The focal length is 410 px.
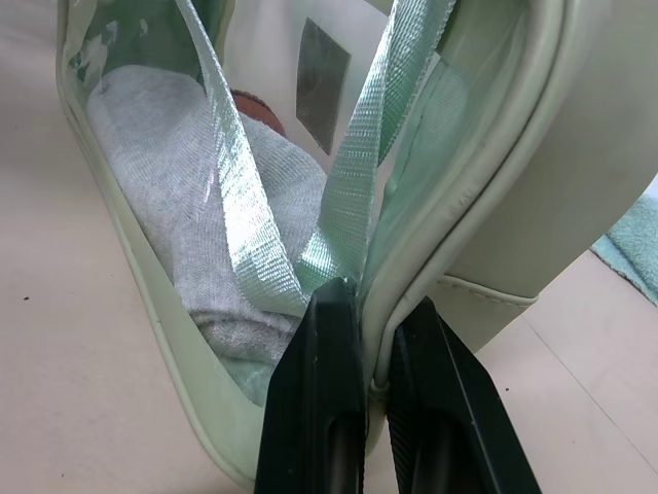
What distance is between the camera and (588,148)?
7.9cm

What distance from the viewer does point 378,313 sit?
69 mm

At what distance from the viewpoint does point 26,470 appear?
10.8 centimetres

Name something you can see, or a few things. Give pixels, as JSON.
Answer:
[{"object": "folded grey cloth", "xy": [221, 237]}]

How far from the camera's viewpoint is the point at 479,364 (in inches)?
2.57

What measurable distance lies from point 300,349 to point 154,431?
8.8cm

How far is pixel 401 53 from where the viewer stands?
3.35 inches

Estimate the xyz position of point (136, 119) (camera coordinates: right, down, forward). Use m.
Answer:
(-0.079, -0.054, 0.171)

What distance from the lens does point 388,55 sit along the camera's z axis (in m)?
0.087

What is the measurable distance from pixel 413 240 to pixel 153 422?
0.109m

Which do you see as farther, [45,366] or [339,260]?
[45,366]

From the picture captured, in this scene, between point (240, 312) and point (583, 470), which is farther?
point (583, 470)

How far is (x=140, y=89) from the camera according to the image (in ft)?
0.597

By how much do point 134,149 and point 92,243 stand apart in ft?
0.142

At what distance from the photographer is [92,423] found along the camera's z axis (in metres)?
0.121

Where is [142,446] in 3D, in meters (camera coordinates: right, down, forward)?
(-0.055, 0.060, 0.122)

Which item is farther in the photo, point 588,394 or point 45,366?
point 588,394

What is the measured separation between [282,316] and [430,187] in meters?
0.064
